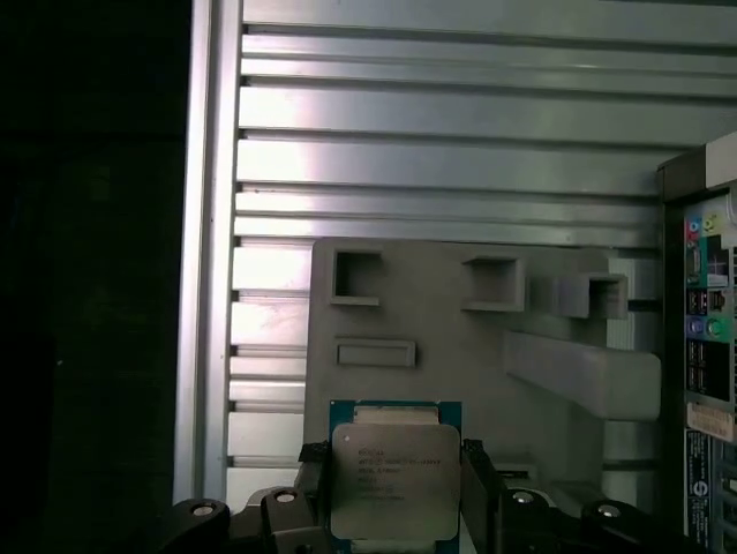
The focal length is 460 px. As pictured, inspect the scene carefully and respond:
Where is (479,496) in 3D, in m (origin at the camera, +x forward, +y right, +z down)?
(0.124, 0.030, 0.060)

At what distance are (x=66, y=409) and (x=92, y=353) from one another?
0.152m

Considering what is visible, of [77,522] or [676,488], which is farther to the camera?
[77,522]

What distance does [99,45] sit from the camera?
46.10 inches

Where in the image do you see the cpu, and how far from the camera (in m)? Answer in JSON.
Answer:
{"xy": [395, 484], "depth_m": 0.149}

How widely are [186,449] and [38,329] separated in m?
1.075

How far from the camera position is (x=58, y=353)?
1138mm

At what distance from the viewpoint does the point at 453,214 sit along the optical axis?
342 mm

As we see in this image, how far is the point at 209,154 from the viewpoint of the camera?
336mm

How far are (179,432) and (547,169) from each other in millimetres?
333

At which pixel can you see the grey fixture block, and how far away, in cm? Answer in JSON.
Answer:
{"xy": [460, 335], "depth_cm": 33.0}

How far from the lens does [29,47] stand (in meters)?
1.164

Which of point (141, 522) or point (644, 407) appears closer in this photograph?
point (644, 407)

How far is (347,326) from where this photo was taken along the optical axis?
328 mm

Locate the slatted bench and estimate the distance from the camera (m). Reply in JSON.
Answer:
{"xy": [438, 128], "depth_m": 0.343}

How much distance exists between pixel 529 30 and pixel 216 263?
0.295 metres

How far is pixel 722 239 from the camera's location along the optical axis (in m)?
0.294

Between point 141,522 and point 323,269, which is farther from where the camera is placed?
point 141,522

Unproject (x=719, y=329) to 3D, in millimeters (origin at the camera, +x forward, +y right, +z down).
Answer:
(295, 228, 34)

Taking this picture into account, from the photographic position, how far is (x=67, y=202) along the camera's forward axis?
115.2cm
